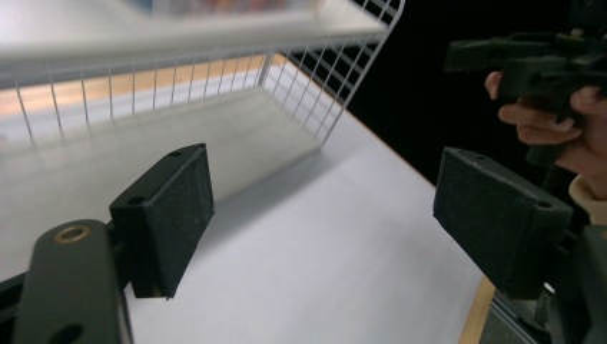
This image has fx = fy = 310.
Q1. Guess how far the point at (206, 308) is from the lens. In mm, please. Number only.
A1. 276

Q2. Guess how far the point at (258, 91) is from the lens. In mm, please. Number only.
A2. 519

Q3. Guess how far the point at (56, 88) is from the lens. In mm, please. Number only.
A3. 359

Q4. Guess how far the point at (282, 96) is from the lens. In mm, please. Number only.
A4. 539

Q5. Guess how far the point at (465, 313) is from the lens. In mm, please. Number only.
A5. 393

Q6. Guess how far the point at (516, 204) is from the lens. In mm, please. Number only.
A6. 73

